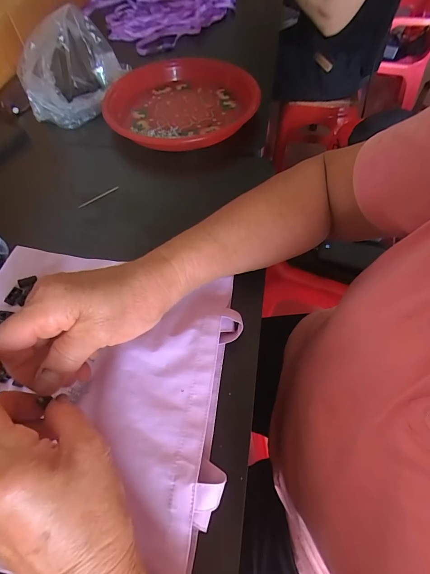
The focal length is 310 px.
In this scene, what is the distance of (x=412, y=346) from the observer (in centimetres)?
21.1

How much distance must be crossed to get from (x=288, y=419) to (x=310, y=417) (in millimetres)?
64

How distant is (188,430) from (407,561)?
15.5cm

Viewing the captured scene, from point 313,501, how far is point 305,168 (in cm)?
32.1

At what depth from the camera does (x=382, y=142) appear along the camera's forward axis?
265 mm

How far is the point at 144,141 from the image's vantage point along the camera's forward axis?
0.44 meters

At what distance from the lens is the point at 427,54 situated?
1.50 metres

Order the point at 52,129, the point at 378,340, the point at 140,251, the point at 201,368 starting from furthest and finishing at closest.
1. the point at 52,129
2. the point at 140,251
3. the point at 201,368
4. the point at 378,340

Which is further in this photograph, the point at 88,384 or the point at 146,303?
the point at 88,384

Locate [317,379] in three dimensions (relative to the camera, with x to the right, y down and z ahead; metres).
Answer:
(0.100, 0.091, 0.308)

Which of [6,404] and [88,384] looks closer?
[6,404]

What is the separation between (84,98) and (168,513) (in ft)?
1.79

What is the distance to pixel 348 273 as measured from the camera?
65.2 cm

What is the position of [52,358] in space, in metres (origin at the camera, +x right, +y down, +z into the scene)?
(-0.111, 0.048, 0.214)

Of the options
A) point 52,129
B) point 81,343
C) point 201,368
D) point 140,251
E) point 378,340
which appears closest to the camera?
point 81,343

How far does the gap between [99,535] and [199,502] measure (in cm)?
7.8

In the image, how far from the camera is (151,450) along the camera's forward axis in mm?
234

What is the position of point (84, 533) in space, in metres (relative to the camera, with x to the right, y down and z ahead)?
(-0.063, 0.119, 0.152)

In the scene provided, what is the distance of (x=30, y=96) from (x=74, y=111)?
0.202 feet

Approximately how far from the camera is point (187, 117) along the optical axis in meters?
0.49

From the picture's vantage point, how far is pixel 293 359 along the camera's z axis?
0.41 m

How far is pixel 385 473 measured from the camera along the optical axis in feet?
0.69
